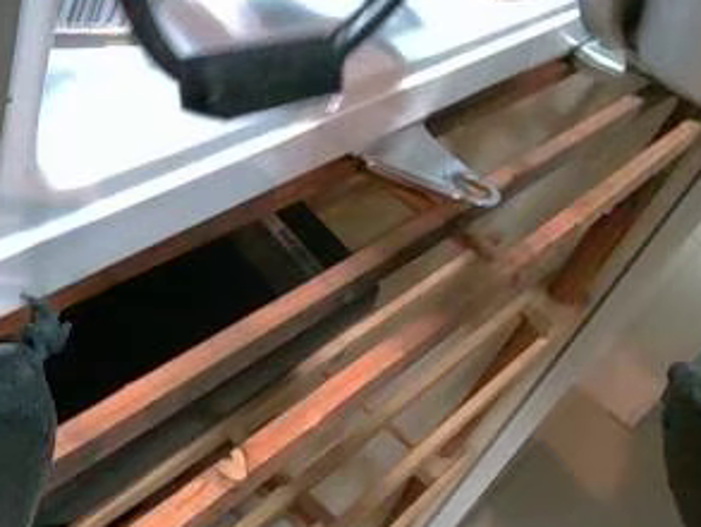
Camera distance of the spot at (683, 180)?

61.5 cm

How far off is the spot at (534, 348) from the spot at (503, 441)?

14.3 cm

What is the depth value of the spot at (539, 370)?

71.8 cm

